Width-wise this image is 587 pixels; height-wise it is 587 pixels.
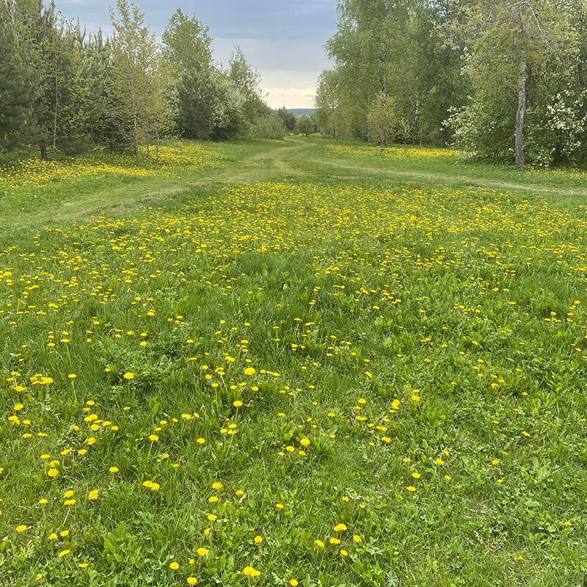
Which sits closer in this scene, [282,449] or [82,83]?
[282,449]

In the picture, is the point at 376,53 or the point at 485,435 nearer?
the point at 485,435

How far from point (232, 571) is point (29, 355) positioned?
3081 mm

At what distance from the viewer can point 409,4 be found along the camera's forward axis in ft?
136

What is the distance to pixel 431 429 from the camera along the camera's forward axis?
135 inches

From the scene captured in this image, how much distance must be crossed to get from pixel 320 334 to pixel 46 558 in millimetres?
3300

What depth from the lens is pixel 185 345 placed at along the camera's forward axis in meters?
4.31

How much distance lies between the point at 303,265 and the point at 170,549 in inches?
191

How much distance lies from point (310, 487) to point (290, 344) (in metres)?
1.97

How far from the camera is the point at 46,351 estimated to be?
4.03 metres

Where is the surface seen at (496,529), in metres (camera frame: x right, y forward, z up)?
(1.34, 2.59, -1.56)

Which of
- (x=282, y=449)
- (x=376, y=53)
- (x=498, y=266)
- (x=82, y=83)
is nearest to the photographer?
(x=282, y=449)

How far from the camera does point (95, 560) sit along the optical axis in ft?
7.42

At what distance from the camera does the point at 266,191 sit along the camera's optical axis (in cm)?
1495

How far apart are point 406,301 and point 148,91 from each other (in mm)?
25130

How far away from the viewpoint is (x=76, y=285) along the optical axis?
5.68 m

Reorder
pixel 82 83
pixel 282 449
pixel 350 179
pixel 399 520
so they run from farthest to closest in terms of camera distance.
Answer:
1. pixel 82 83
2. pixel 350 179
3. pixel 282 449
4. pixel 399 520

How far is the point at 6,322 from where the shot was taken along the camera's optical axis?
4.53 m

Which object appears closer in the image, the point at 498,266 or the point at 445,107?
the point at 498,266

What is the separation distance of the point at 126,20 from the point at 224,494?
28277 millimetres

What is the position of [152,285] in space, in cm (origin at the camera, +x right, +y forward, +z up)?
(-208, 581, 12)

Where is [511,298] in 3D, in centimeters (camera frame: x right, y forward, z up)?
(322, 579, -7)

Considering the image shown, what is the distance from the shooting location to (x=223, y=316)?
16.3 feet
